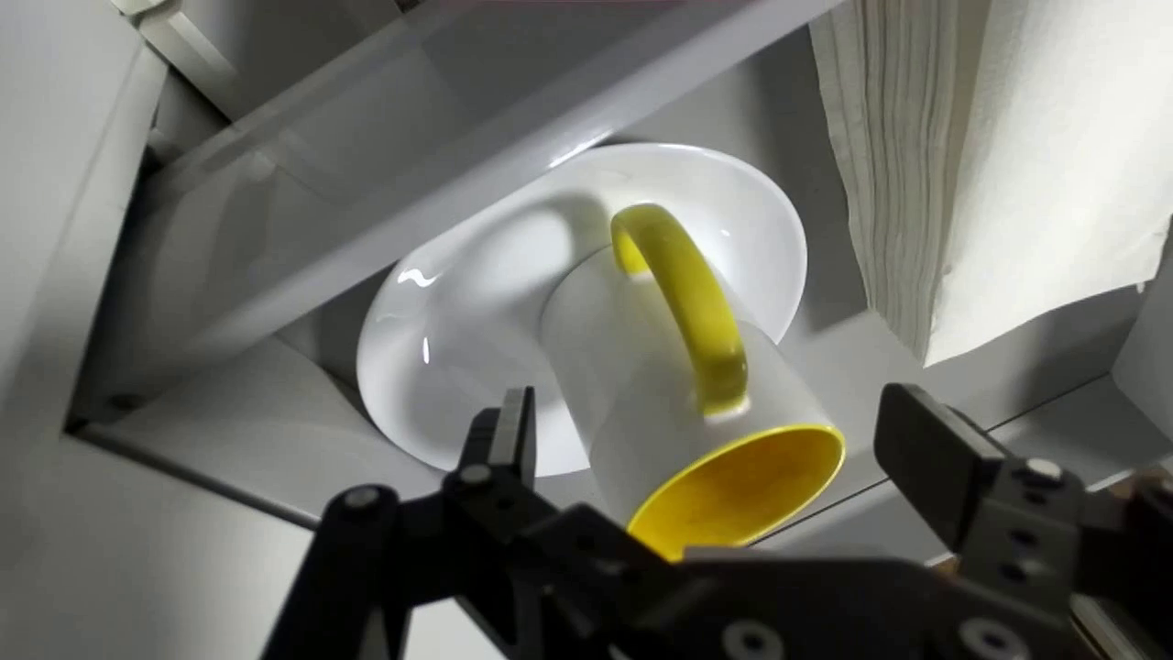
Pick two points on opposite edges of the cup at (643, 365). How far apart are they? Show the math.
Actual span: about 12.3 cm
Edge pixels: (571, 273), (771, 529)
Apparent span = sqrt((771 - 571)^2 + (529 - 273)^2) = 325 px
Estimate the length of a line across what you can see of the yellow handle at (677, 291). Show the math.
Actual span: about 7.0 cm
Edge pixels: (629, 207), (741, 402)
Apparent span = sqrt((741 - 629)^2 + (402 - 207)^2) = 225 px
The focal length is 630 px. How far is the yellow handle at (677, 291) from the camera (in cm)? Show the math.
Depth = focal length * actual span / apparent span = 630 * 7.0 / 225 = 19.6 cm
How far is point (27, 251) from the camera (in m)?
0.107
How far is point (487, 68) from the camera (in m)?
0.144
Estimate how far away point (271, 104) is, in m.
0.185
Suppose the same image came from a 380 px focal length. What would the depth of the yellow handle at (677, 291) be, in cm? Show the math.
Depth = focal length * actual span / apparent span = 380 * 7.0 / 225 = 11.8 cm
